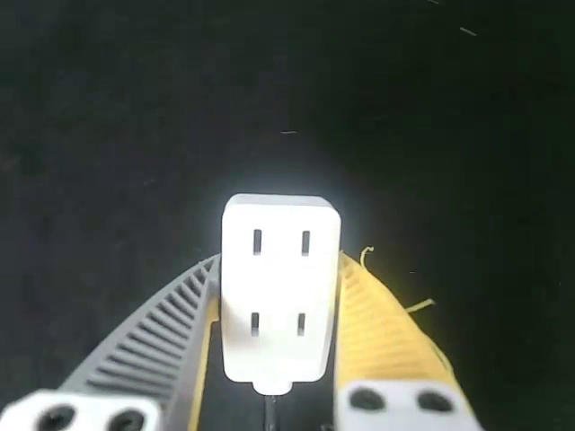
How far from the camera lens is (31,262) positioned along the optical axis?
0.692 feet

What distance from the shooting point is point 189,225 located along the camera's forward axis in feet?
0.676

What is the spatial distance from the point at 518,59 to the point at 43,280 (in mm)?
256

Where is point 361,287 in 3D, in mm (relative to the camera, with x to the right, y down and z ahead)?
(24, 22, 115)

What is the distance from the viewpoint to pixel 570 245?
0.206 m

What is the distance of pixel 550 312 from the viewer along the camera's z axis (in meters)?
0.214

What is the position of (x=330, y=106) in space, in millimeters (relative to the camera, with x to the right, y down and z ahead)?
(25, -49, 194)

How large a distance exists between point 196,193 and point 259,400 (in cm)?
12.0

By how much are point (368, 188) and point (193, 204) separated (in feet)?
0.287

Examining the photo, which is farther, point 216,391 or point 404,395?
point 216,391

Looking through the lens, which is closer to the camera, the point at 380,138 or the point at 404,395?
the point at 404,395

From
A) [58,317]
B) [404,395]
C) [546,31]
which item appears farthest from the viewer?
[58,317]

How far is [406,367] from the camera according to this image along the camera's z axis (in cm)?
8.5

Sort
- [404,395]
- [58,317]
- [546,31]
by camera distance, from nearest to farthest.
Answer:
1. [404,395]
2. [546,31]
3. [58,317]

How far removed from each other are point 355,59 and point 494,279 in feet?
0.431

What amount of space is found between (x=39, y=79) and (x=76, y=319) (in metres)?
0.122

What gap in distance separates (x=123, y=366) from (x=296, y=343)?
0.055 m

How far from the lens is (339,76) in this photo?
0.627 feet

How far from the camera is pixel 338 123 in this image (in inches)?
7.69

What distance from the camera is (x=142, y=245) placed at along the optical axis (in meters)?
0.208

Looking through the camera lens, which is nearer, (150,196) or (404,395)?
(404,395)

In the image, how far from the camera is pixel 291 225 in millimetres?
115

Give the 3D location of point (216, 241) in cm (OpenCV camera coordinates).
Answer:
(-3.1, 1.7, 20.8)
